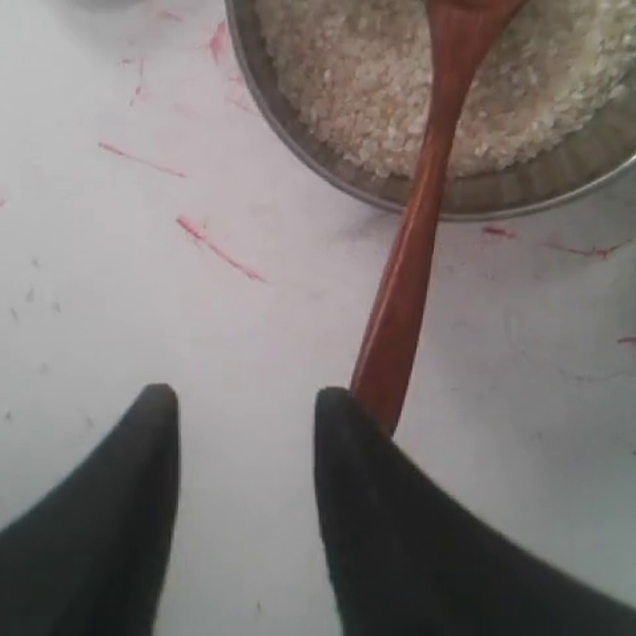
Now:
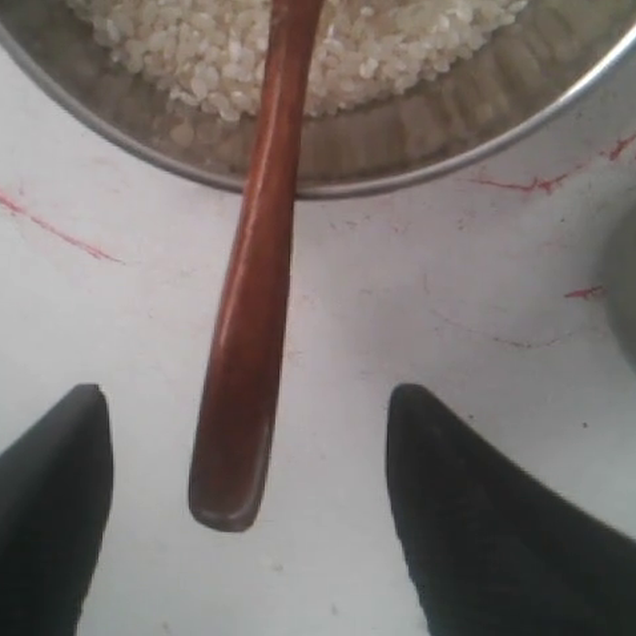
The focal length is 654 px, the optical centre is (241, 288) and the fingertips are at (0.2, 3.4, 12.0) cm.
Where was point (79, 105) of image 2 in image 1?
[293, 142]
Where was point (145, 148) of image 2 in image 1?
[330, 174]
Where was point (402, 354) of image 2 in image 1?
[485, 376]
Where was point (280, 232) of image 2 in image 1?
[424, 236]
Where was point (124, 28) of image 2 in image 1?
[321, 113]
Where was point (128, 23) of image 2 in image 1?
[324, 110]
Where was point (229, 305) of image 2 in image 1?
[386, 282]
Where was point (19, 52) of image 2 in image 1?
[266, 109]
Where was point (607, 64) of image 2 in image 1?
out of view
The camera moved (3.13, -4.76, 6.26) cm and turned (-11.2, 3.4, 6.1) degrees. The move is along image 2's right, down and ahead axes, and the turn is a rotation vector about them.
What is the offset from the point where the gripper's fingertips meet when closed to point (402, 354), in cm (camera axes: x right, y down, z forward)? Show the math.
Same point in image 1: (485, 376)
Lens distortion: small
Corrected for the turn = (485, 376) rotated by (11.2, -3.4, -6.1) degrees = (442, 224)
Shift in y = 224 - 354 = -130 px
Pixels from centre = 224 - 288 = -64 px
Depth = (focal length × move down - pixels from centre × move ahead) / shift = (654 × (-4.76) - (-64) × 6.26) / (-130) = (-3113.04 - (-400.64)) / (-130) = -2712.4 / (-130) = 20.9 cm
Right of the camera = (x - centre x) × depth / focal length = (402 - 241) × 20.9 / 654 = 5.1 cm
Down from the camera = (y - centre y) × depth / focal length = (354 - 288) × 20.9 / 654 = 2.1 cm
Offset = (right, down, depth) - fingertips = (5.1, 2.1, 20.9) - (0.2, 3.4, 12.0) = (4.9, -1.3, 8.9) cm
Between the fingers? no
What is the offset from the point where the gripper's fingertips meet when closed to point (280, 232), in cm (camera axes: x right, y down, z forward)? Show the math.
Same point in image 1: (424, 236)
Lens distortion: small
Corrected for the turn = (424, 236) rotated by (11.2, -3.4, -6.1) degrees = (375, 88)
Shift in y = 88 - 232 = -144 px
Pixels from centre = 88 - 288 = -200 px
Depth = (focal length × move down - pixels from centre × move ahead) / shift = (654 × (-4.76) - (-200) × 6.26) / (-144) = (-3113.04 - (-1252)) / (-144) = -1861.04 / (-144) = 12.9 cm
Right of the camera = (x - centre x) × depth / focal length = (280 - 241) × 12.9 / 654 = 0.8 cm
Down from the camera = (y - centre y) × depth / focal length = (232 - 288) × 12.9 / 654 = -1.1 cm
Offset = (right, down, depth) - fingertips = (0.8, -1.1, 12.9) - (0.2, 3.4, 12.0) = (0.6, -4.5, 0.9) cm
Between the fingers? no
